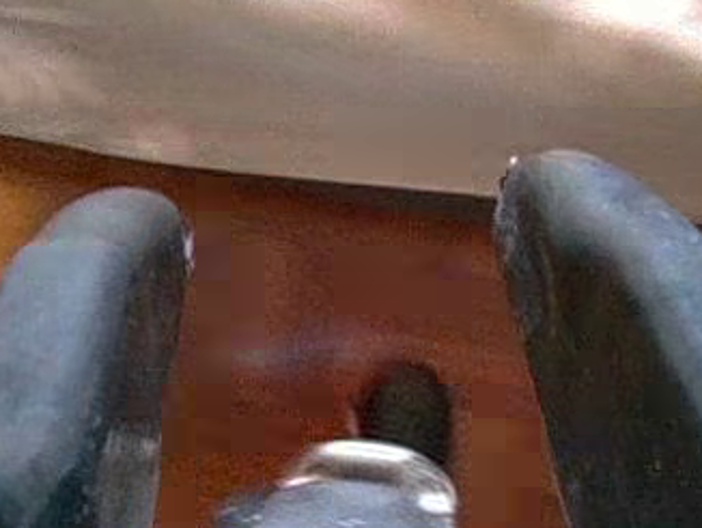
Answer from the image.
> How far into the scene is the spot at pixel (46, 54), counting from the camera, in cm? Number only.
37.7
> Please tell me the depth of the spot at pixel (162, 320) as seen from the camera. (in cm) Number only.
8.0
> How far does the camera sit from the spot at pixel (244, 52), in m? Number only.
0.339
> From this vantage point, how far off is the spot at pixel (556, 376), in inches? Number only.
3.2
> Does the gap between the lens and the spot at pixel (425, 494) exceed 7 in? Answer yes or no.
yes
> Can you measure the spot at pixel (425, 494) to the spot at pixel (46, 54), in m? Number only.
0.255
